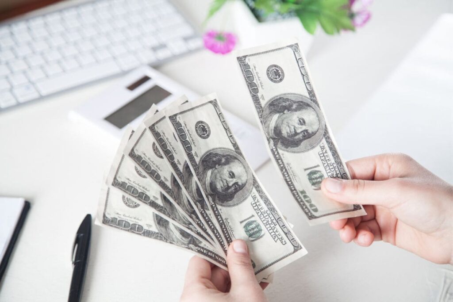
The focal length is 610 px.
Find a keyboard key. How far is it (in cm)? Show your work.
Pixel: (77, 78)
Edge pixels: (37, 89), (117, 66)
Size in the image = √((117 − 37)² + (89 − 66)²) = 83 px
Physical size ≈ 8.7 cm
Depth = focal length × physical size / size in the image = 610 × 8.7 / 83 = 63.9 cm
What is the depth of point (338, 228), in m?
0.53
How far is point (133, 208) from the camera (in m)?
0.51
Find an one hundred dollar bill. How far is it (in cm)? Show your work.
Pixel: (232, 186)
Edge pixels: (183, 105), (281, 266)
Size in the image = √((281 − 183)² + (266 − 105)²) = 188 px
Physical size ≈ 16.1 cm
Depth = focal length × physical size / size in the image = 610 × 16.1 / 188 = 52.2 cm
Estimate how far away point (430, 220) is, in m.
0.52
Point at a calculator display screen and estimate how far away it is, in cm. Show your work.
Pixel: (137, 106)
Edge pixels: (110, 123), (165, 89)
Size in the image = √((165 − 110)² + (123 − 89)²) = 65 px
Physical size ≈ 6.4 cm
Depth = focal length × physical size / size in the image = 610 × 6.4 / 65 = 60.1 cm
